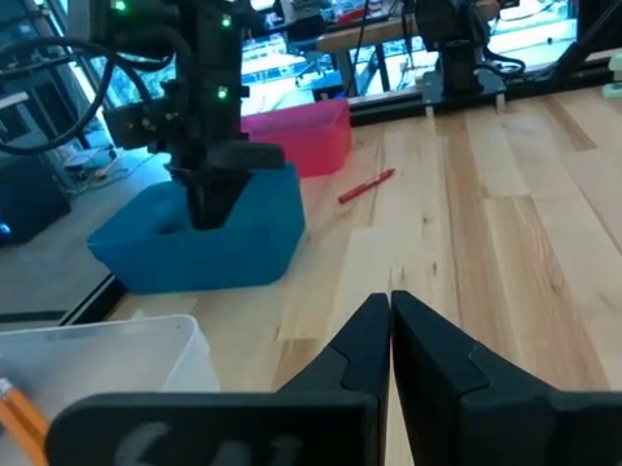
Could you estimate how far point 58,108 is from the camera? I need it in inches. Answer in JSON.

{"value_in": 152.5}

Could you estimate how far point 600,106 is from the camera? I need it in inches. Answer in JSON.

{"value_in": 20.4}

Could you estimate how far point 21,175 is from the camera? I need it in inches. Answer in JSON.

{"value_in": 113.9}

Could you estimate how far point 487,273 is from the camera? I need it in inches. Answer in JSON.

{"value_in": 12.4}

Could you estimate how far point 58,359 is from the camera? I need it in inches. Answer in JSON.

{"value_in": 12.3}

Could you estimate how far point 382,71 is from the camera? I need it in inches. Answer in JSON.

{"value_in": 104.4}

